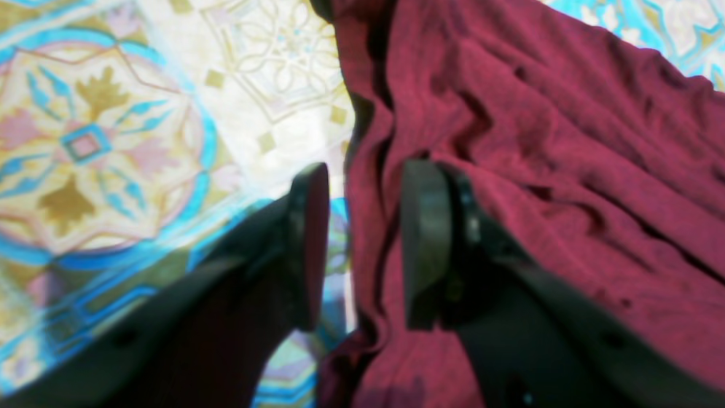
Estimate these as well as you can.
The photo places the spot at pixel (374,355) at a depth of 6.5 inches.
The estimated depth of the spot at pixel (472,131) from the camera is 7.5 inches.
Of the spot at pixel (648,83) and the spot at pixel (457,394), the one with the larger depth is the spot at pixel (648,83).
The Euclidean distance from the spot at pixel (648,83) to the spot at pixel (472,131) measures 5.3 inches.
Seen from the camera, the spot at pixel (32,258) lies at a depth of 5.5 inches.
The camera's distance to the spot at pixel (551,242) comes out to 7.2 inches.
In the real scene, the spot at pixel (374,355) and the spot at pixel (247,194) are separated by 3.3 inches, point to point.
The scene depth at the spot at pixel (247,194) is 6.4 inches.
